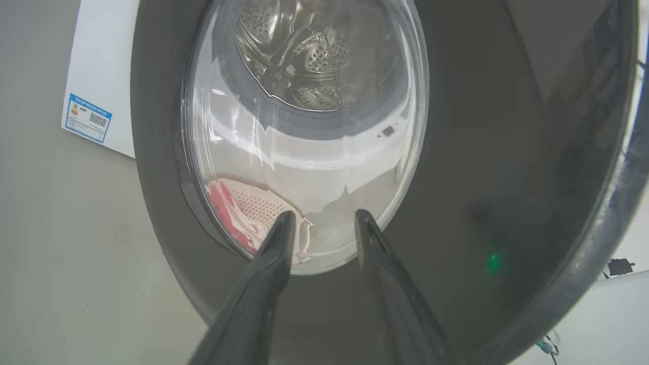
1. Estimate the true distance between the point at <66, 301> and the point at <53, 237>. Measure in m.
approximately 0.130 metres
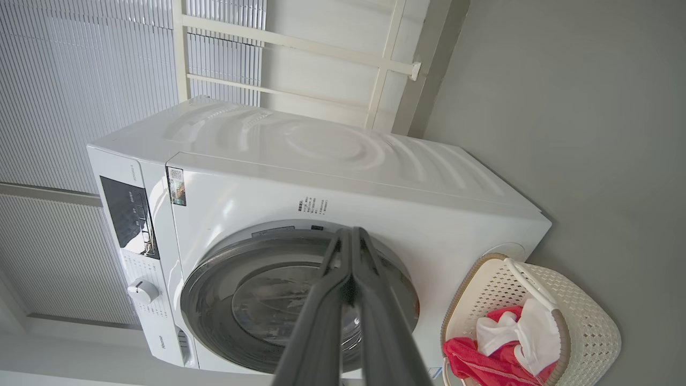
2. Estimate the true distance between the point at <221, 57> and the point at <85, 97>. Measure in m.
approximately 0.715 metres
